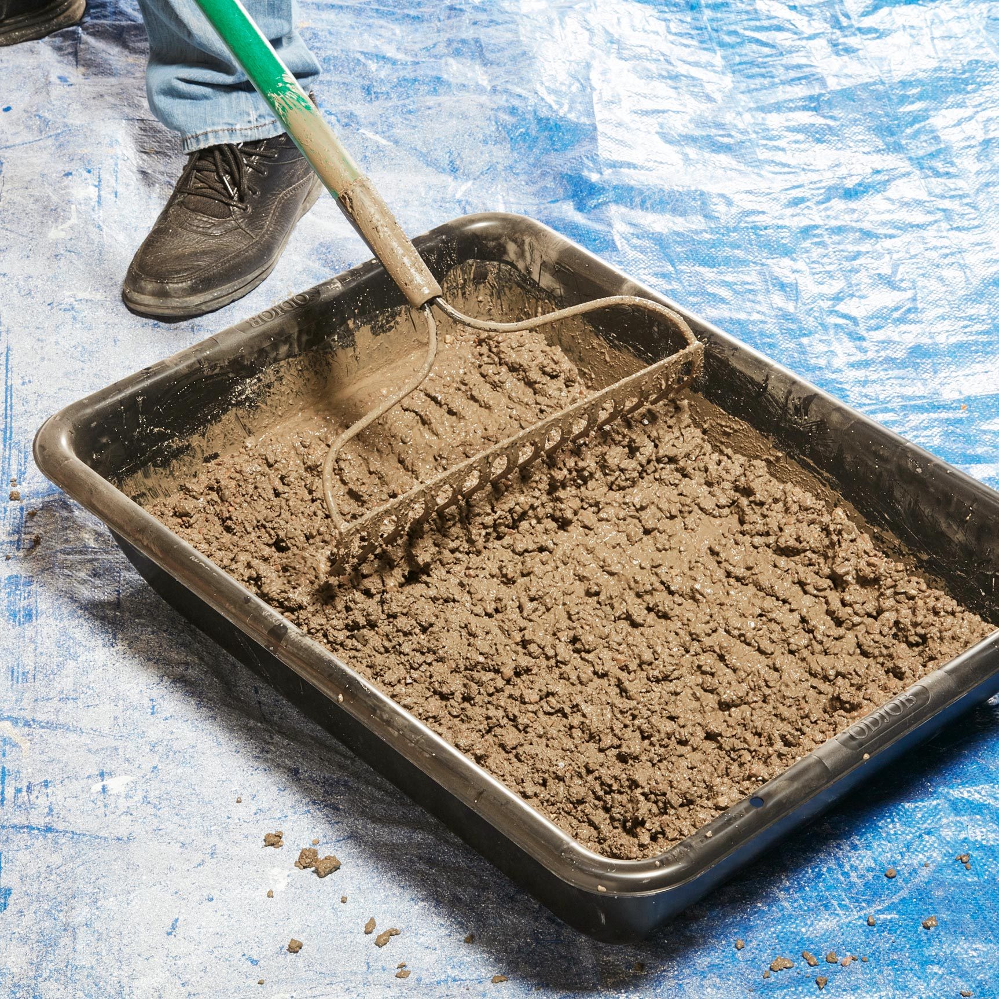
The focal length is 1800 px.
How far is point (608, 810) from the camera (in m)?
1.39
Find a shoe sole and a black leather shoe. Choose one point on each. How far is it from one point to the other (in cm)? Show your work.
Shoe sole: pixel (222, 298), depth: about 185.1 cm
Black leather shoe: pixel (222, 229), depth: about 186.0 cm
Gap across the image: about 7.2 cm
Depth gap = 186.0 - 185.1 = 0.9 cm
Distance = sqrt(gap across the image^2 + depth gap^2) = sqrt(7.2^2 + 0.9^2) = 7.3 cm
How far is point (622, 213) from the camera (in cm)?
191.8
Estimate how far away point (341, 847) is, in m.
1.44
